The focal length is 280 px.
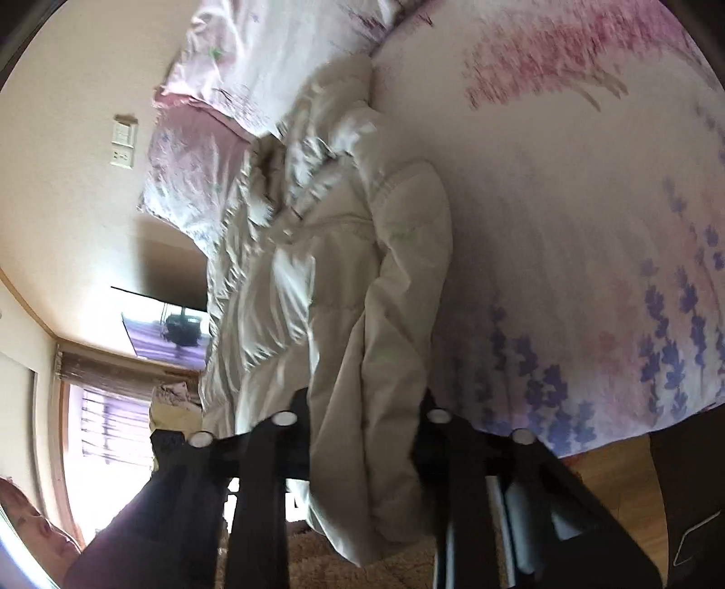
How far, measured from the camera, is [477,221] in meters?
0.136

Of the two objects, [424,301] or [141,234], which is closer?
[424,301]

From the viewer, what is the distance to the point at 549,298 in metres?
0.098

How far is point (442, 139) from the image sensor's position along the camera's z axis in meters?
0.168

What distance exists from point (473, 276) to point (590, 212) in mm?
68

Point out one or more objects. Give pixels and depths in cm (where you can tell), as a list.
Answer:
- bed (566,203): 9.5 cm
- pillow (203,149): 48.4 cm
- jacket (345,280)
- bright window (108,425)
- wall switch (121,151)

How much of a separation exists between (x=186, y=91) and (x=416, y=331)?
59.4 centimetres

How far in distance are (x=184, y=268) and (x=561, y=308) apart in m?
1.241

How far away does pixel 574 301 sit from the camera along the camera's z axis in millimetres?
88

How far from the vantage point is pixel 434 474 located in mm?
68

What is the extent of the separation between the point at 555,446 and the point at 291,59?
49.1cm

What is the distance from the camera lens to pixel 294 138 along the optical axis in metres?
0.242

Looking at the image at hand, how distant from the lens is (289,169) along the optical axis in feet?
0.795

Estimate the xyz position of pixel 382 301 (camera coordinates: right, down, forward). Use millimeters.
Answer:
(8, 3, 107)

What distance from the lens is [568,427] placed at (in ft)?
0.253

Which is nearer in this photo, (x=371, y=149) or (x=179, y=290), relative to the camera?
(x=371, y=149)

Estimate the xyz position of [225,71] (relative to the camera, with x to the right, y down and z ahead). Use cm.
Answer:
(-23.1, -37.8, 31.8)
